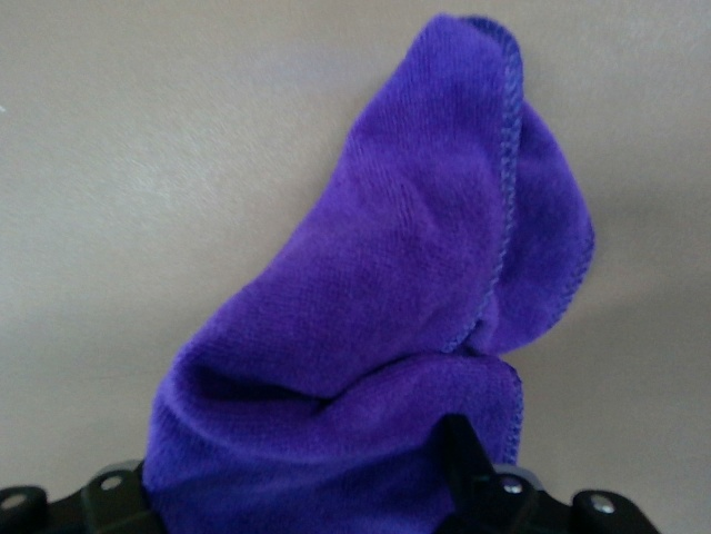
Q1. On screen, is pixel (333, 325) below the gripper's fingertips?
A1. no

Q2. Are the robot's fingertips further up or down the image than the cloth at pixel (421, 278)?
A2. down

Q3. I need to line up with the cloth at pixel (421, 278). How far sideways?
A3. right by 2.7 centimeters

